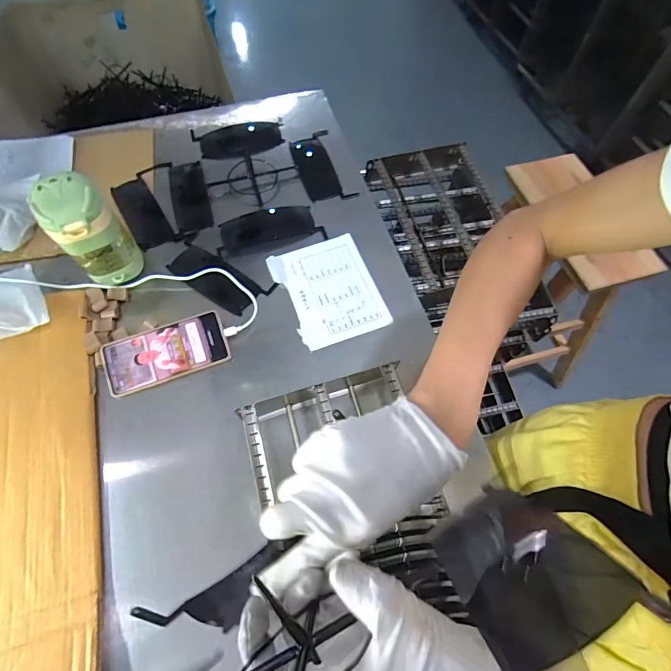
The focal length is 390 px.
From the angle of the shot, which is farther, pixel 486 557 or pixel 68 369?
pixel 68 369

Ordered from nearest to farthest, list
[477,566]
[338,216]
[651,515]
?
[477,566], [651,515], [338,216]

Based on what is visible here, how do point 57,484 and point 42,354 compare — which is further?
point 42,354

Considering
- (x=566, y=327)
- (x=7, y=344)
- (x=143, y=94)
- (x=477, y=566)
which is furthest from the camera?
(x=143, y=94)

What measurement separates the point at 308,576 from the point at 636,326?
1.728m

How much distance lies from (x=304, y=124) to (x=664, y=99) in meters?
1.693

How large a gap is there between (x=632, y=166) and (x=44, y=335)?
0.670 m

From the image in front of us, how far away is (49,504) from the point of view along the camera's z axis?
467 millimetres

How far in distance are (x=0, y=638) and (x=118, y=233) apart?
485 millimetres

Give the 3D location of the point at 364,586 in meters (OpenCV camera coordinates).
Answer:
(0.014, 0.121, 0.188)

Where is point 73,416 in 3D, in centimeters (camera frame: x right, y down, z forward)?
(-33.7, 10.5, 50.4)

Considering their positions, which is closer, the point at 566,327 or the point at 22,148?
the point at 22,148

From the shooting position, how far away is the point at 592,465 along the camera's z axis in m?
0.363

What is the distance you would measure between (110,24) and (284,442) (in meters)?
2.020

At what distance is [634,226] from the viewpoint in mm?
278

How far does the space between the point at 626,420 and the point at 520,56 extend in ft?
8.211

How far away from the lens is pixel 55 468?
482 mm

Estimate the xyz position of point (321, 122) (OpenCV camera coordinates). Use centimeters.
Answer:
(-2.6, -40.9, 75.2)

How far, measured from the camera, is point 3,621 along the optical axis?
0.413 meters

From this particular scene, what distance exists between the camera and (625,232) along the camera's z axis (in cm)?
28.4

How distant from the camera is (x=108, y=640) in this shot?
40.2 cm

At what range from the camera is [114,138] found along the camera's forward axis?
74.4 cm

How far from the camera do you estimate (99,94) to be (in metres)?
1.572
